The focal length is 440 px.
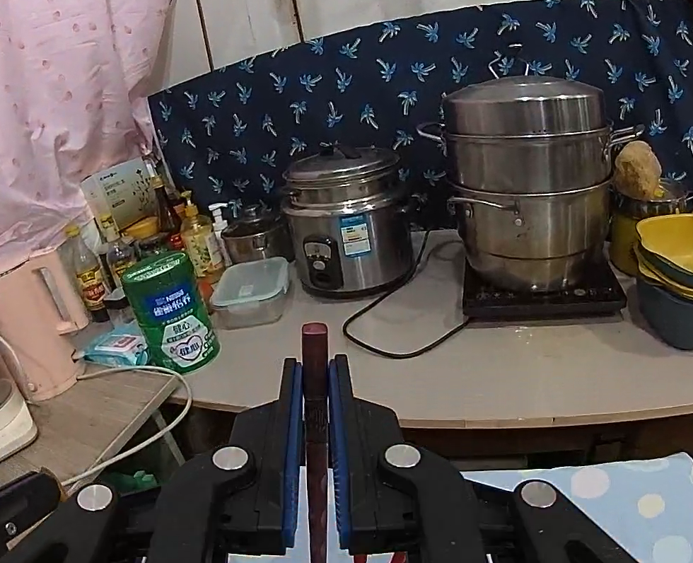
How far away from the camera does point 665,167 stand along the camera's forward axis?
0.732 meters

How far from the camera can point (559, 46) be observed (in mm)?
770

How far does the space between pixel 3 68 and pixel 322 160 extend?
746mm

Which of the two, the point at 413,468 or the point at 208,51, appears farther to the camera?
the point at 208,51

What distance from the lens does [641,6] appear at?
2.133 feet

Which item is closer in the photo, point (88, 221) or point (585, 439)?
point (585, 439)

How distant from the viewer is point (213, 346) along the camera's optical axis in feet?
2.443

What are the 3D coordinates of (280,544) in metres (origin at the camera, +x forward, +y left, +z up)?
(0.066, 0.011, -0.046)

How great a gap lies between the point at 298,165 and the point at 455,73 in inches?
15.96

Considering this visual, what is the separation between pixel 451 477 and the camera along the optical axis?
7.2cm

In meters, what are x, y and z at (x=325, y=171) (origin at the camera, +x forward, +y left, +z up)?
(0.768, 0.036, 0.197)

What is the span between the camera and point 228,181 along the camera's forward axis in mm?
1179

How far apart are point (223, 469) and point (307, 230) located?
2.476 feet

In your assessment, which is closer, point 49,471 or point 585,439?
point 49,471

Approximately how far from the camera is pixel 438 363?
634 mm

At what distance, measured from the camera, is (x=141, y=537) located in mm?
62

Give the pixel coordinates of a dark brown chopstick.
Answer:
(315, 496)

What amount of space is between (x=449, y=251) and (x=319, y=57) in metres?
0.544
